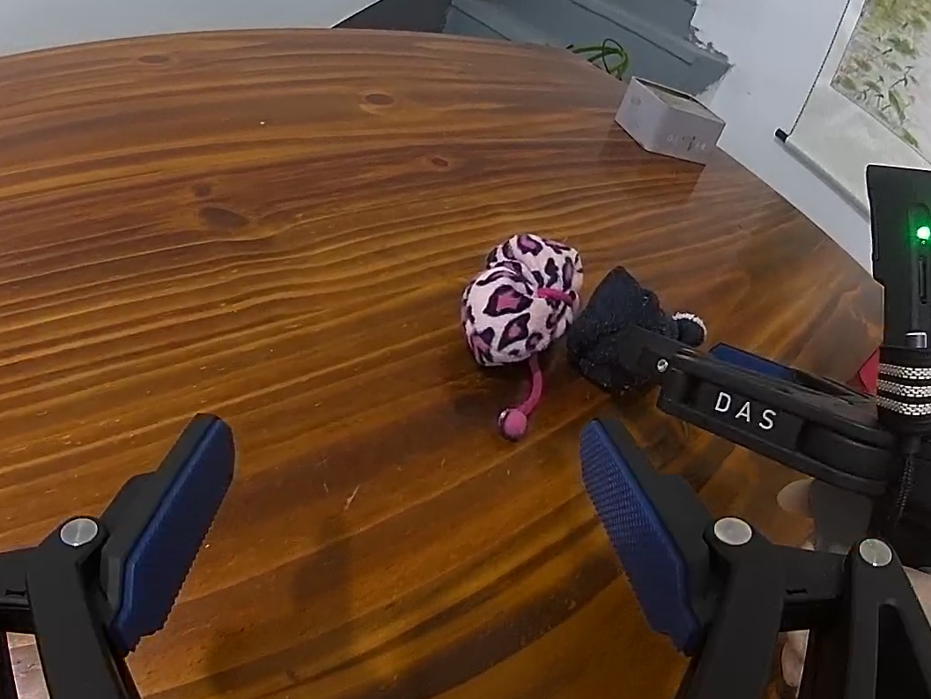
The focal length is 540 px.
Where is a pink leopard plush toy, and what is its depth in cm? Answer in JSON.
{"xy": [521, 301], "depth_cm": 23.7}
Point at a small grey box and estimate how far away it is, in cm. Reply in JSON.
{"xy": [668, 122], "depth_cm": 52.0}
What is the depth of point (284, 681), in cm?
13.1
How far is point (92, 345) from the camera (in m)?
0.209
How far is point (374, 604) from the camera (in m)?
0.159
